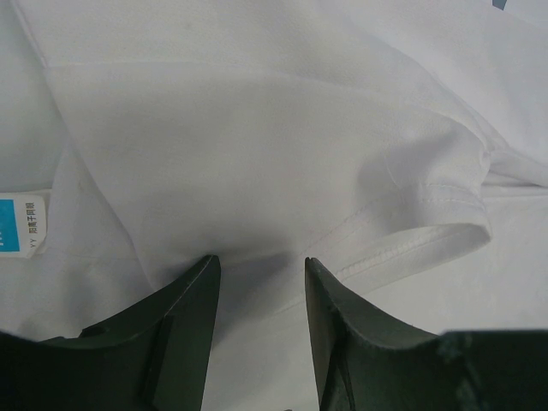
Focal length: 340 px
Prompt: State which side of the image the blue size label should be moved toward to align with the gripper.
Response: Right.

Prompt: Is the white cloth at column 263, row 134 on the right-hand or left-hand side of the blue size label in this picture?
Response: Right.

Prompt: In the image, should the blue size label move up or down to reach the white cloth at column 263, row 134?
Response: Up.

